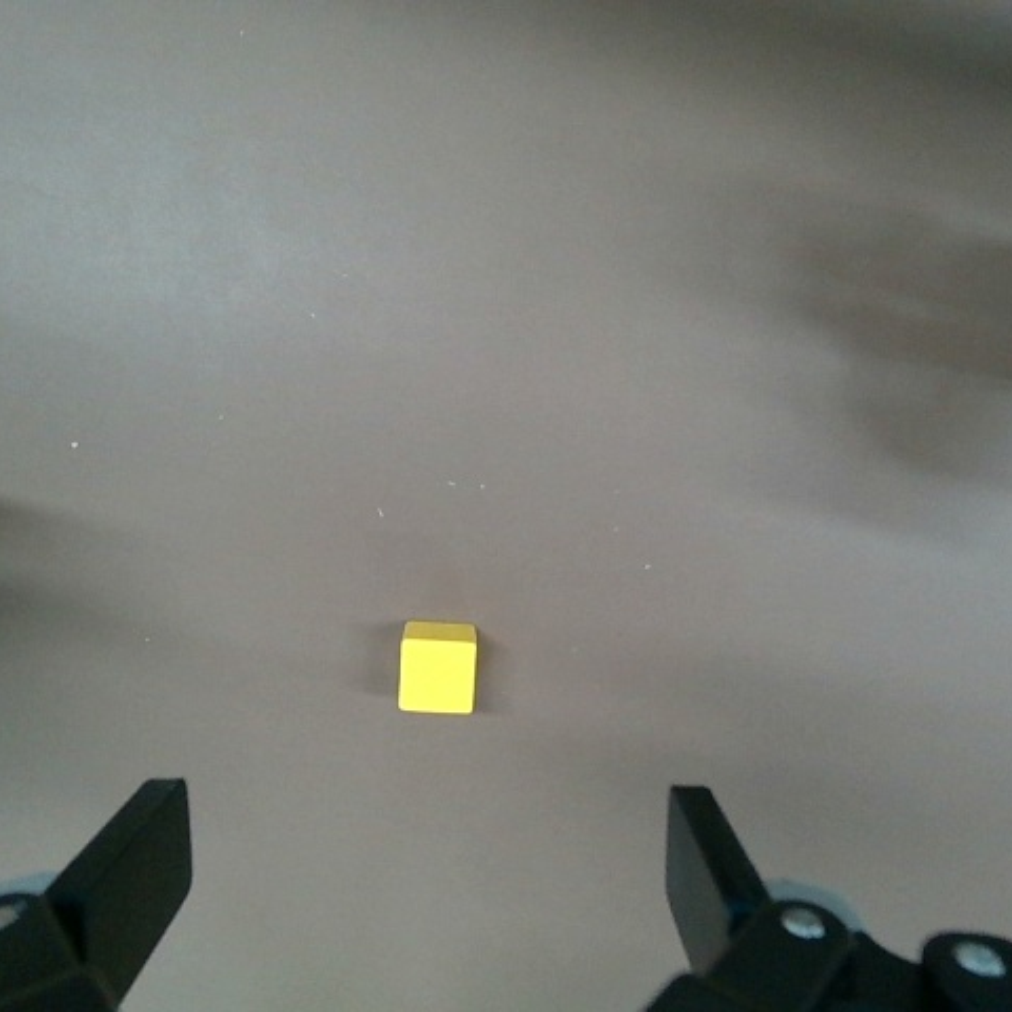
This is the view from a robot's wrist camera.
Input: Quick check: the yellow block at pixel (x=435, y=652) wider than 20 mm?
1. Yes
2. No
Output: 1. Yes
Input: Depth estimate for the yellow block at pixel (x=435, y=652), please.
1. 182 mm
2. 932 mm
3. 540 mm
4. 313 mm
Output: 3. 540 mm
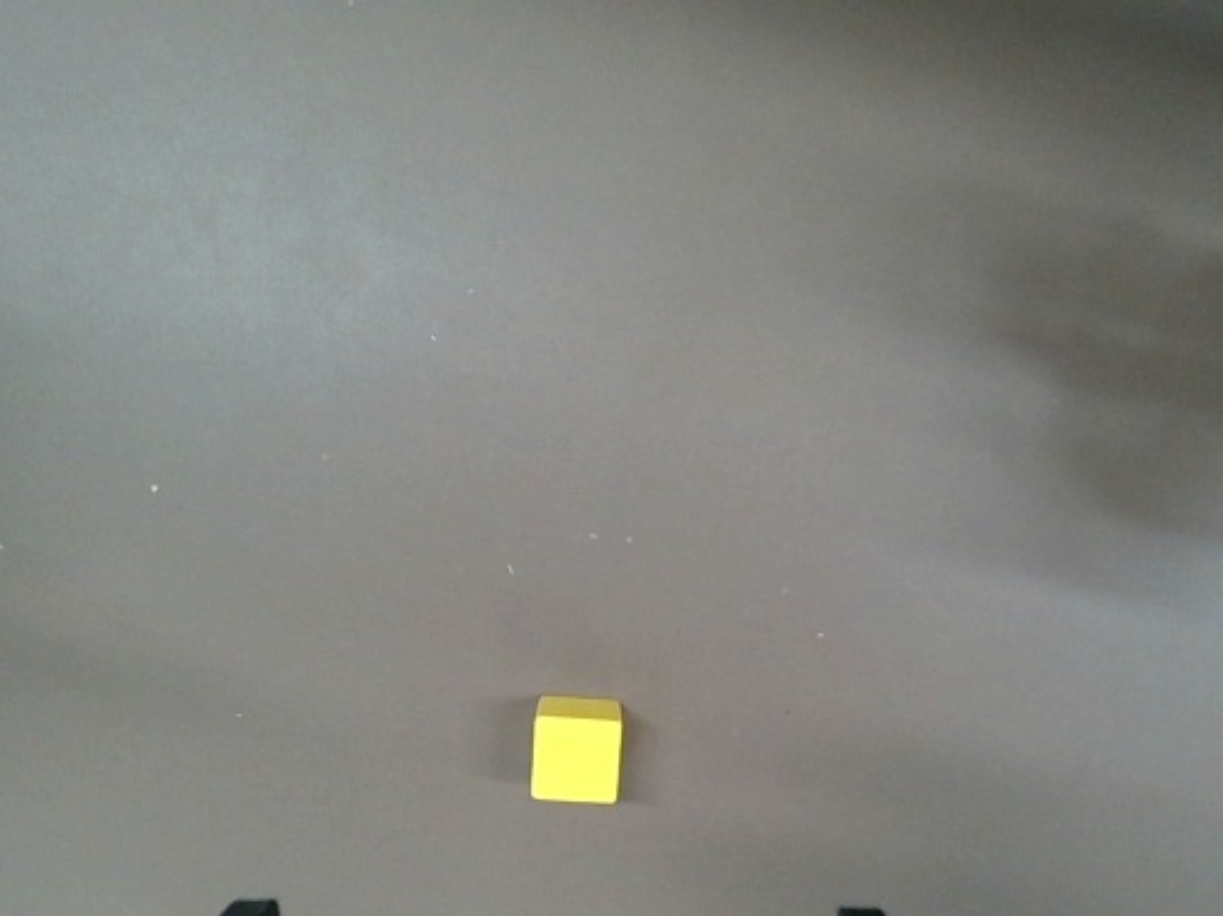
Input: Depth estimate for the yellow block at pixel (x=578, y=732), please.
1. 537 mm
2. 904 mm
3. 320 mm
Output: 1. 537 mm
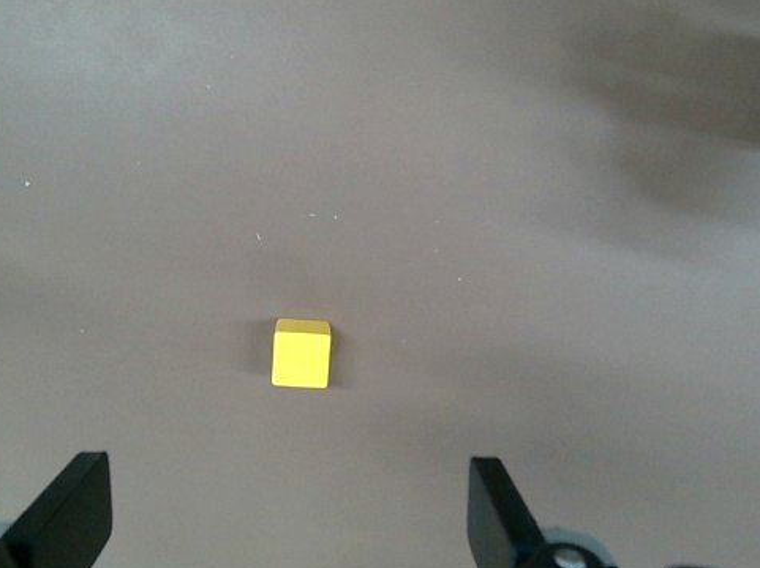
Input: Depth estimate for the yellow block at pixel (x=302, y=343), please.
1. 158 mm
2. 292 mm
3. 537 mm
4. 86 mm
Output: 3. 537 mm
